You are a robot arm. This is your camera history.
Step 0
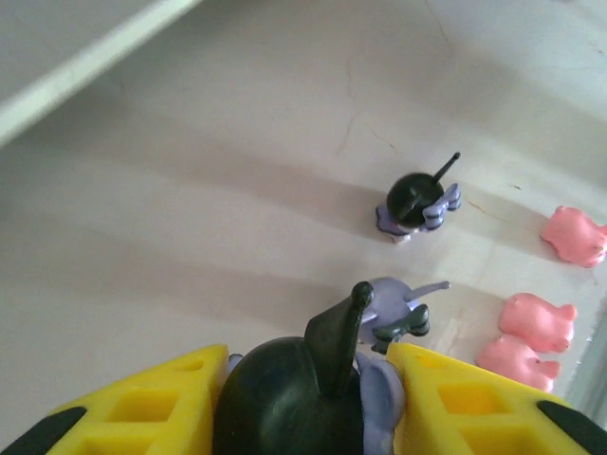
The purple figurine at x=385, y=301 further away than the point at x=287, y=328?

no

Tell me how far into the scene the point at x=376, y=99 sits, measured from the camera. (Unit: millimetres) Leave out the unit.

285

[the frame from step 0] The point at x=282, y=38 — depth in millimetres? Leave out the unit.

285

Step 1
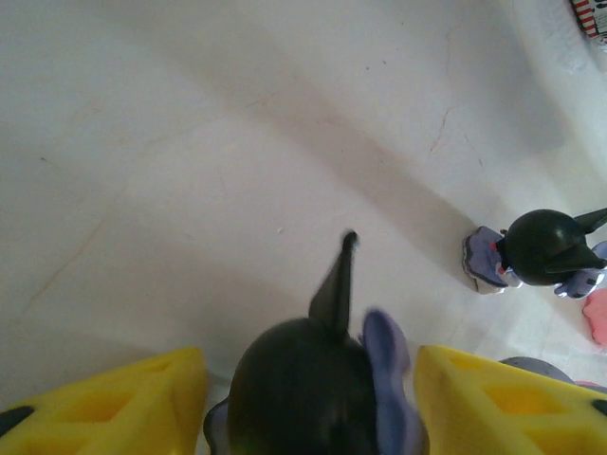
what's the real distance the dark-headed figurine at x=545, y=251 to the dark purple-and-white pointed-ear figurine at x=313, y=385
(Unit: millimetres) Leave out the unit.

125

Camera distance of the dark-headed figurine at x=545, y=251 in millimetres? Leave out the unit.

148

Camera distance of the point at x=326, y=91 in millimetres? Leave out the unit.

151

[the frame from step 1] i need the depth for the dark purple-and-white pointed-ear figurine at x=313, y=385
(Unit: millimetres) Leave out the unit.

69

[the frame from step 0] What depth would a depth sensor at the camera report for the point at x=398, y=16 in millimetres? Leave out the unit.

321

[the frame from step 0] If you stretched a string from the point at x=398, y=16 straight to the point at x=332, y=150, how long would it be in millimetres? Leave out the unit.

155

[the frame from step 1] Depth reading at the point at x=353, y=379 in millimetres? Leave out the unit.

71

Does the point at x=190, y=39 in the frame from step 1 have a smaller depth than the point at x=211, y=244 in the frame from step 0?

yes

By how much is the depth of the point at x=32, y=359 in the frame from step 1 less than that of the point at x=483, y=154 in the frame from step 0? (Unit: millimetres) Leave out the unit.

209

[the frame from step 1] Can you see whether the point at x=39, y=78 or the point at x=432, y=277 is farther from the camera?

point at x=432, y=277

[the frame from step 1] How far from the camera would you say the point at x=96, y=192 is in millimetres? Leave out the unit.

96

